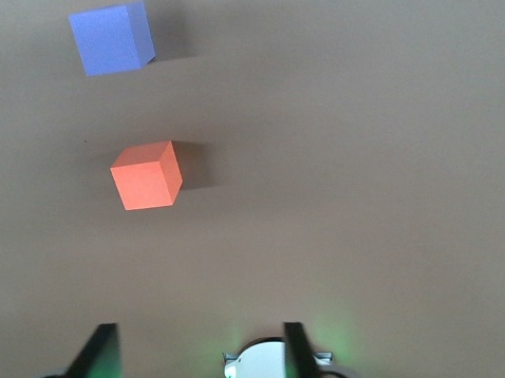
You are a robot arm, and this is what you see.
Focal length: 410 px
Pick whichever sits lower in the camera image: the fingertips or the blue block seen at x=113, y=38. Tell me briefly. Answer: In the camera image, the fingertips appear lower than the blue block seen at x=113, y=38.
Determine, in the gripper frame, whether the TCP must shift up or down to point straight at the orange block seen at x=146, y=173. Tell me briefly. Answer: It's up.
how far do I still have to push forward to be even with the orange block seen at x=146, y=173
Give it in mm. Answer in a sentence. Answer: The along-axis distance from the fingertips to the orange block seen at x=146, y=173 works out to 320mm.
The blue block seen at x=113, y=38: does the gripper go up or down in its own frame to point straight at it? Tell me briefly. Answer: Move up.
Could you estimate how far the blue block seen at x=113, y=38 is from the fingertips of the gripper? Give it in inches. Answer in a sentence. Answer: The blue block seen at x=113, y=38 is located 13.0in from the end effector's fingertips.
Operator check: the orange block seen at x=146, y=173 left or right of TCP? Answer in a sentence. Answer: To center on the orange block seen at x=146, y=173, the arm must translate left.
